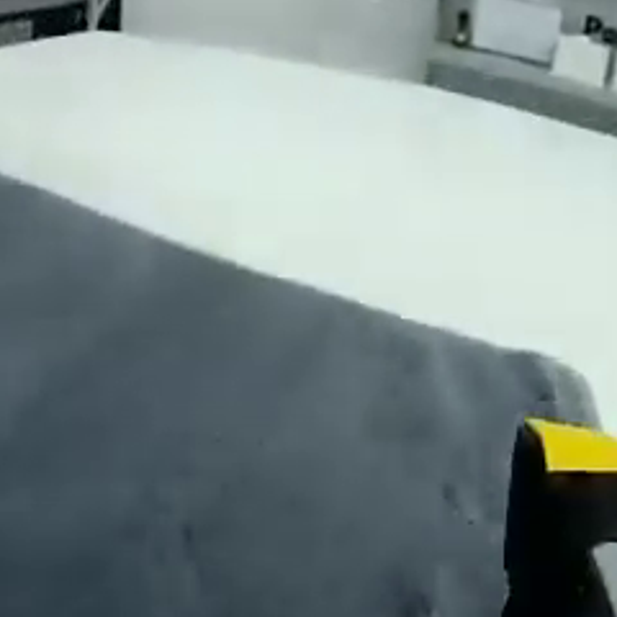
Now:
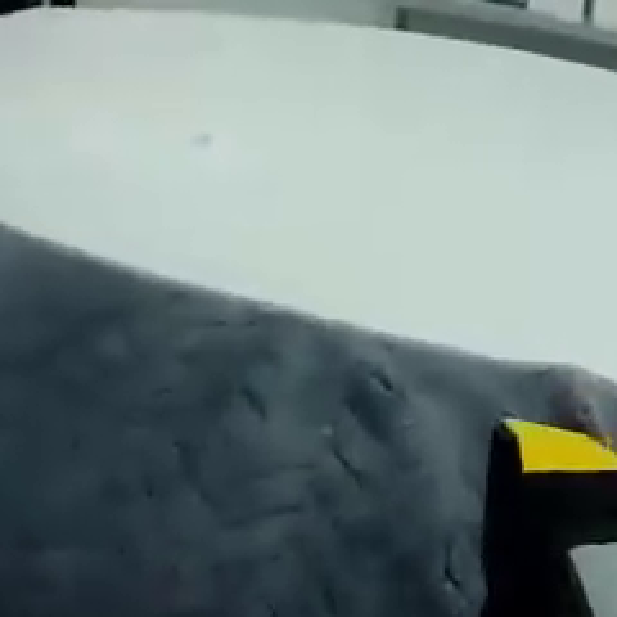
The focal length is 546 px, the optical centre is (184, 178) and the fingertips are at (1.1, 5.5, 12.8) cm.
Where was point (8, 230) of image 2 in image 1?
[98, 215]
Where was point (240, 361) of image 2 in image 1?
[280, 340]
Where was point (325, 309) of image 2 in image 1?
[355, 296]
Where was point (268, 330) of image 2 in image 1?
[312, 312]
